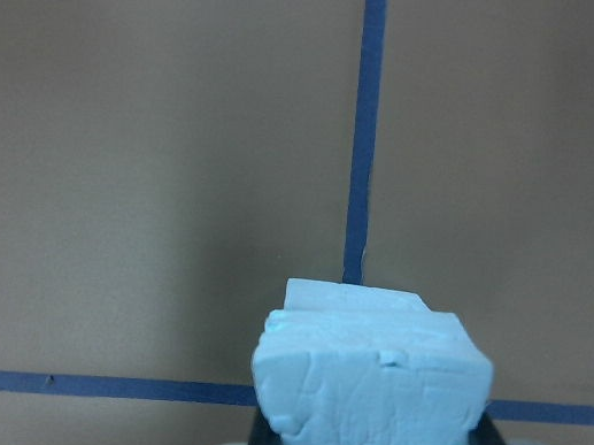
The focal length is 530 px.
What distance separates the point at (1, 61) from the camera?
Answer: approx. 25.0cm
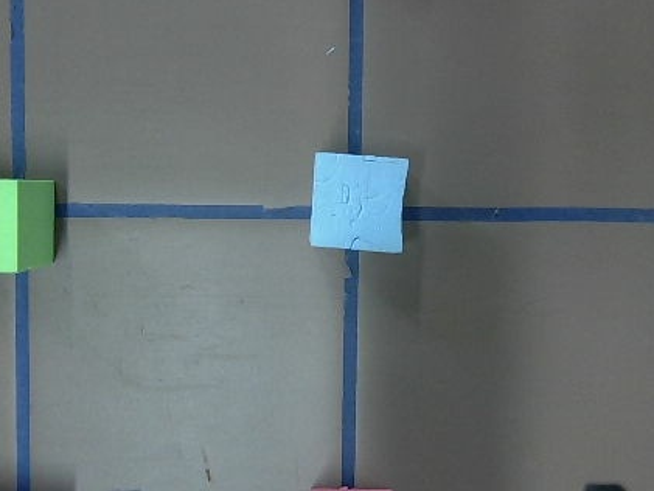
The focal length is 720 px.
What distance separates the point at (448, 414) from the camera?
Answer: approx. 52.6cm
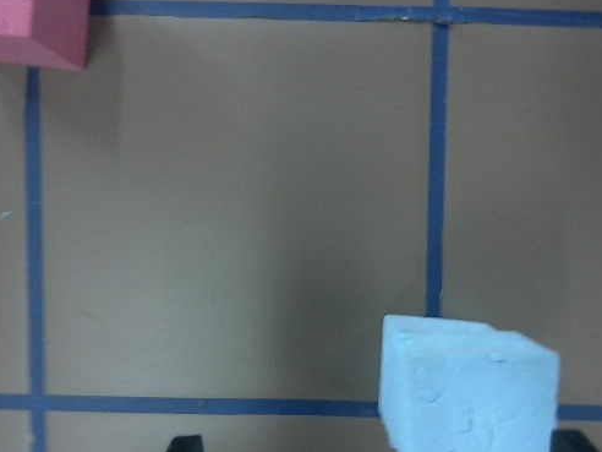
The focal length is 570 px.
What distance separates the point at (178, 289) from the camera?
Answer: approx. 35.0cm
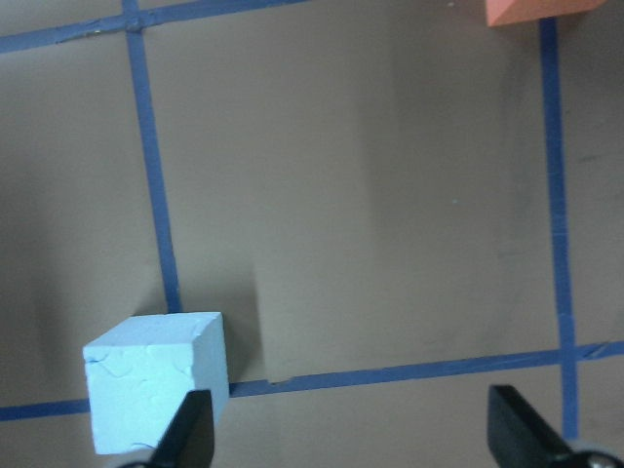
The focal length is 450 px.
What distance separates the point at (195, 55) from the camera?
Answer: approx. 27.5cm
